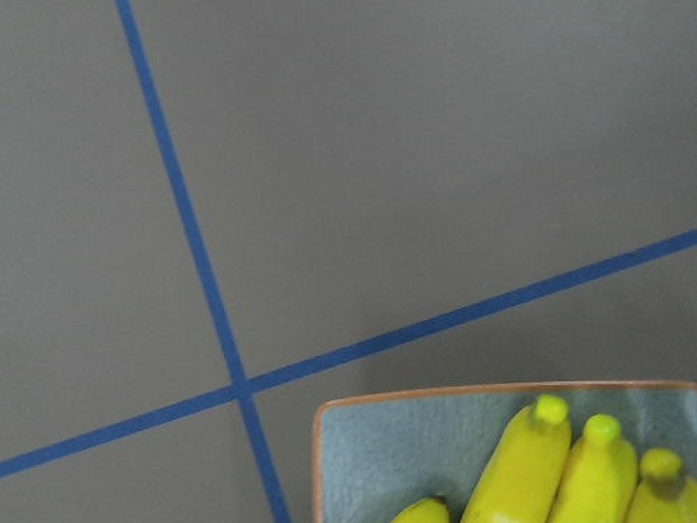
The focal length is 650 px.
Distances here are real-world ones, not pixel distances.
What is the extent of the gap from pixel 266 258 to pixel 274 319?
4.3cm

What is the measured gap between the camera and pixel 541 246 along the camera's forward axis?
43.8 cm

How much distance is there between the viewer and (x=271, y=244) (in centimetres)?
44.4

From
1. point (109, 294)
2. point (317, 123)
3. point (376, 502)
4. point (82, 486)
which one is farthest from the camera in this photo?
point (317, 123)

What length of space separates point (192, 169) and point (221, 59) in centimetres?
8.9

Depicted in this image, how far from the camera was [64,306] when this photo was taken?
43.6 centimetres

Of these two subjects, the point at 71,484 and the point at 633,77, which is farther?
the point at 633,77

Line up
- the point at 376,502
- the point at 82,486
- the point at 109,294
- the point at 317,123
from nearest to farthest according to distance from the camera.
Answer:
1. the point at 376,502
2. the point at 82,486
3. the point at 109,294
4. the point at 317,123

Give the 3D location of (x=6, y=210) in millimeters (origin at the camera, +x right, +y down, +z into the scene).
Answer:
(-248, -37, 456)

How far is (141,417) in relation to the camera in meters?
0.415

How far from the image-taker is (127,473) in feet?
1.335

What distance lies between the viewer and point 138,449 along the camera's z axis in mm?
410

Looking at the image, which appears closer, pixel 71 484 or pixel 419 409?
pixel 419 409

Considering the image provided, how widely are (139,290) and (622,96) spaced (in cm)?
36.1

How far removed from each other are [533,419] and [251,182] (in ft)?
0.802

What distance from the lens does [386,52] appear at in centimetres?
47.8

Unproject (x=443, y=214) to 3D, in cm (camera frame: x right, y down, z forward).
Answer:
(6.4, -3.2, 44.5)

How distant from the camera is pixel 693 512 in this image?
1.045 feet

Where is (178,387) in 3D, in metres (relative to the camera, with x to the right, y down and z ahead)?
(-0.112, 0.083, 0.420)

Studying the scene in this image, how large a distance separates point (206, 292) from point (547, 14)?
31.6 centimetres

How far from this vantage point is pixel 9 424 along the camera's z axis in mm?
417

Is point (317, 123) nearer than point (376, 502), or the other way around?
point (376, 502)

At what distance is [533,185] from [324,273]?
15.4cm
